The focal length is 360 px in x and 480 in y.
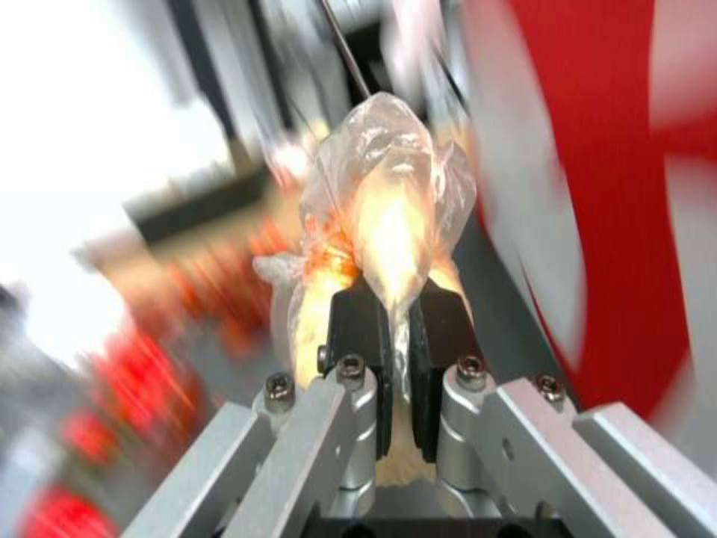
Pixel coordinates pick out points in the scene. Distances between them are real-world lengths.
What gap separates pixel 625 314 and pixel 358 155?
11.0 cm

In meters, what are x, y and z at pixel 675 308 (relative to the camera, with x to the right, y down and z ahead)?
(0.099, 0.009, 0.112)

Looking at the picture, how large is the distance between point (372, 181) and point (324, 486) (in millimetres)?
81

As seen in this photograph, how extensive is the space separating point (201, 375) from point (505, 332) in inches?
9.50

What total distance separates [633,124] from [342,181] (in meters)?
0.10

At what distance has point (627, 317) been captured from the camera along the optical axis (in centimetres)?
13.4

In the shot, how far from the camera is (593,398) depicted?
173 mm

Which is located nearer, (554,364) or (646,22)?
(646,22)

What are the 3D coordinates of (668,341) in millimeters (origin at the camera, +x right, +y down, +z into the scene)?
(101, 17, 117)

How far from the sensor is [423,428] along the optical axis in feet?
0.34

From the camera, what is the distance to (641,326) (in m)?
0.13

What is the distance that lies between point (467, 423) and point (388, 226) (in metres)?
0.05

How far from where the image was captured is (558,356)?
0.660 ft

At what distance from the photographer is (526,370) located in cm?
22.0

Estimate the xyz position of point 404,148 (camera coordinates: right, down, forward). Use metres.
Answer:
(0.017, -0.033, 0.133)

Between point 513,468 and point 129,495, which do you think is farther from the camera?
point 129,495

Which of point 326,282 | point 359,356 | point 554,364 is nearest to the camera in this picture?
point 359,356

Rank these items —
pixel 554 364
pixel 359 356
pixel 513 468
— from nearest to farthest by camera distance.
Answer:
pixel 513 468
pixel 359 356
pixel 554 364

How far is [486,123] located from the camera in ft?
0.72

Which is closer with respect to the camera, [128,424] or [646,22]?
[646,22]

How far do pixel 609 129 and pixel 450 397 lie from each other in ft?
0.30

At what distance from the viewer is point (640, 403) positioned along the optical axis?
0.14 meters

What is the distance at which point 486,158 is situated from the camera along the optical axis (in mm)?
236
